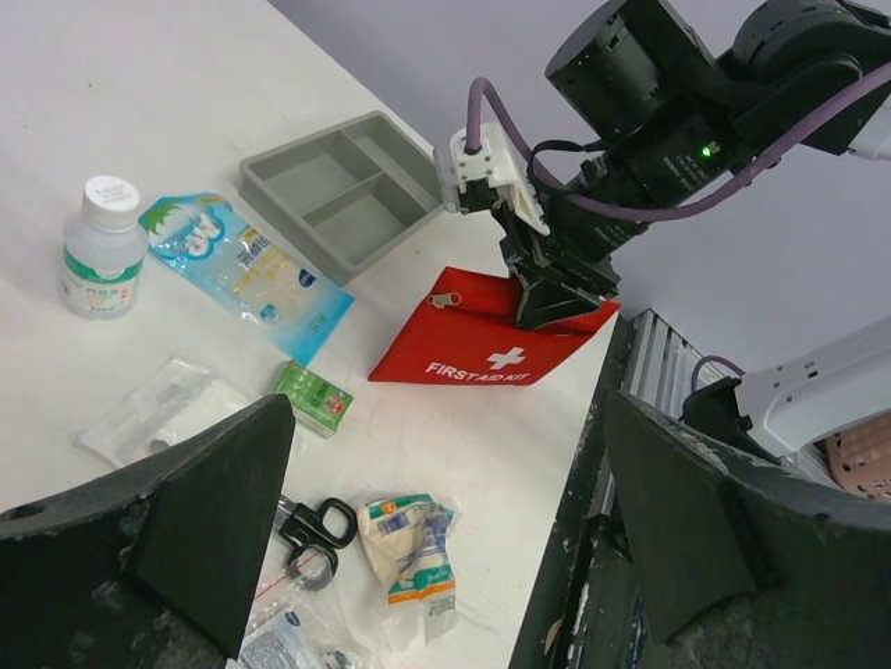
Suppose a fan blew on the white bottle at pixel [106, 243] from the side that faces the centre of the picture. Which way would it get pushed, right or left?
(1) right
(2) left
(2) left

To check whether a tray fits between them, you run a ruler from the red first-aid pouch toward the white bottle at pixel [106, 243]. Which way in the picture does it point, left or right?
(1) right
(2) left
(2) left

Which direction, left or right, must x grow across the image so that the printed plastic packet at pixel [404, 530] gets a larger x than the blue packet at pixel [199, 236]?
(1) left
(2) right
(2) right

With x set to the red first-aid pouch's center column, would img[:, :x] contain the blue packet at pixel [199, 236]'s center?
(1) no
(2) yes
(2) yes

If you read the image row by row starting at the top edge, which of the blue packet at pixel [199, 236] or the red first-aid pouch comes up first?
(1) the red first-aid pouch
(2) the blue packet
(2) the blue packet

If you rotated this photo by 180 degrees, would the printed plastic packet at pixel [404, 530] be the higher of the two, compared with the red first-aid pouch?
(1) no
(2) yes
(2) yes

